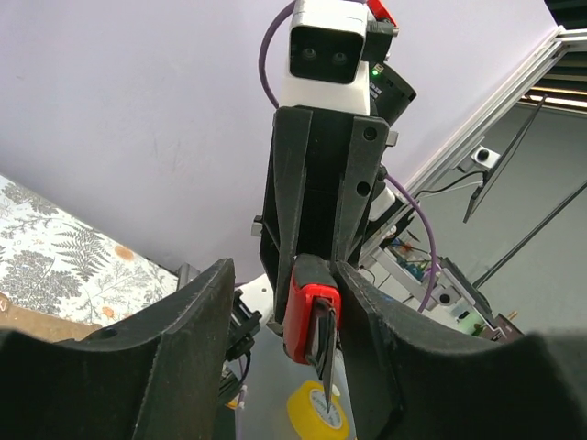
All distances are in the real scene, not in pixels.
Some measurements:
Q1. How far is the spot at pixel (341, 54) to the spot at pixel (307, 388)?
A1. 0.656 m

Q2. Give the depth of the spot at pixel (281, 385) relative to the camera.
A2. 0.730 m

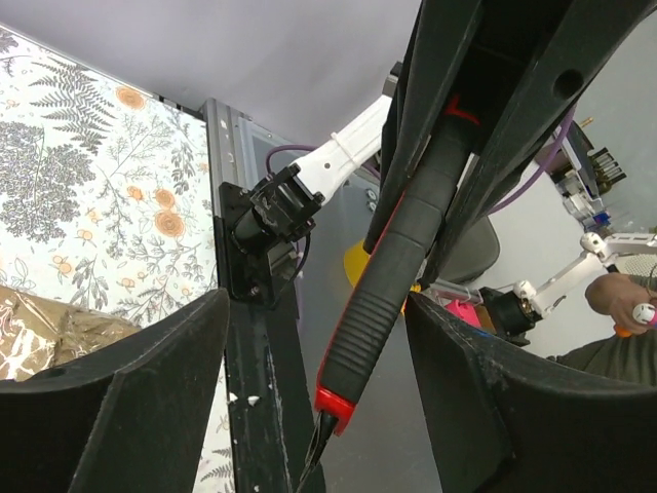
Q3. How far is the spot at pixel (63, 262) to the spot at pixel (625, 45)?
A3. 3.096 m

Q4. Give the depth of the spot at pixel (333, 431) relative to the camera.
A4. 0.121 m

